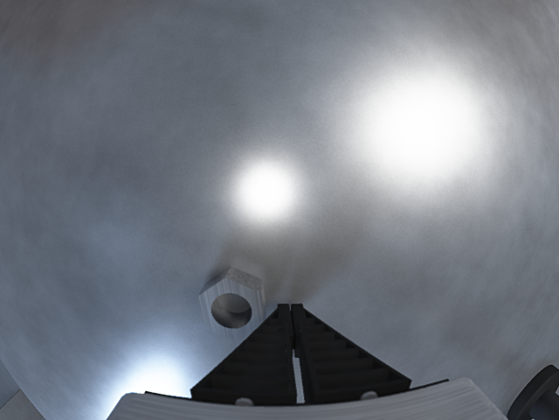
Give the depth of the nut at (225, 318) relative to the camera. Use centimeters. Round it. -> Looks like 14 cm.
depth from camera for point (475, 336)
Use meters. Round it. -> Roughly 0.15 m.
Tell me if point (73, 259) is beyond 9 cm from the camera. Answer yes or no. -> yes
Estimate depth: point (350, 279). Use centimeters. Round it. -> Point (350, 279) sits about 14 cm away.
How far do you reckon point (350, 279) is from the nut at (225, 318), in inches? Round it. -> Close to 3 in.
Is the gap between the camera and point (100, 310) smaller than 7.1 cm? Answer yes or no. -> no
